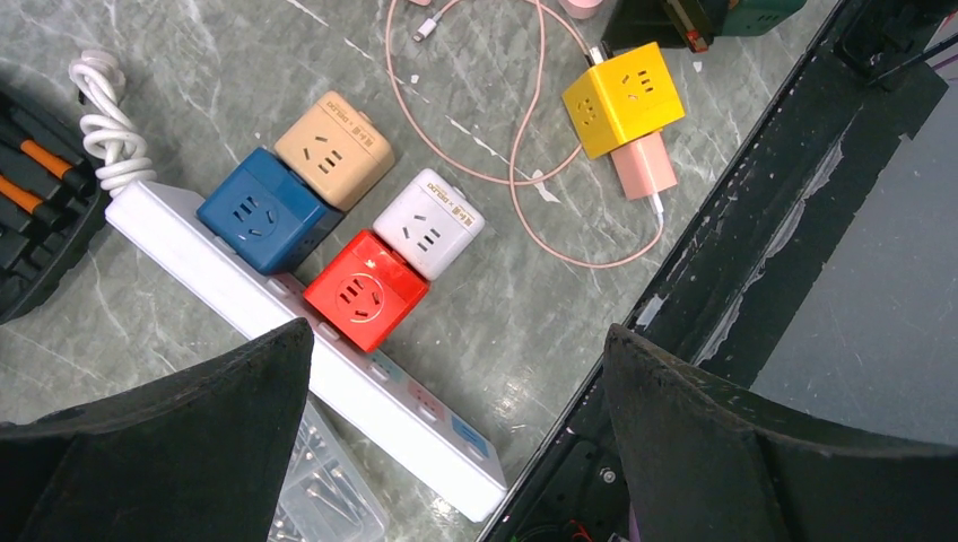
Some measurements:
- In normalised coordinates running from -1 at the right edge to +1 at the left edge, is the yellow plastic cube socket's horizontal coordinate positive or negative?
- negative
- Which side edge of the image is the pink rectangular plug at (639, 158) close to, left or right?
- right
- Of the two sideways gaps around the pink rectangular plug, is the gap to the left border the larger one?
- yes
